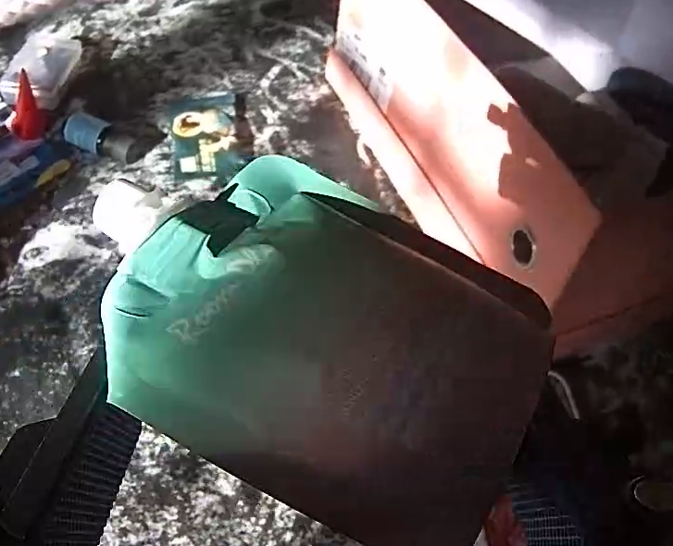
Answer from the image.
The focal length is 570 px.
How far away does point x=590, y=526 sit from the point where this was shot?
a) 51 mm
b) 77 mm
b)
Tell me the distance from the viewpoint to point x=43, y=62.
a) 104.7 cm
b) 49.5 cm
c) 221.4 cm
b)
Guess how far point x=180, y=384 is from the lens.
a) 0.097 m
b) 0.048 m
a)
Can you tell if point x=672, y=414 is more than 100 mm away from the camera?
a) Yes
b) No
a)
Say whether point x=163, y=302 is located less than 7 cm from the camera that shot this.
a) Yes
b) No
b)
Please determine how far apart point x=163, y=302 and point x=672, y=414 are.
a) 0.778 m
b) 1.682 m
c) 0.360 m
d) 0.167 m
c)
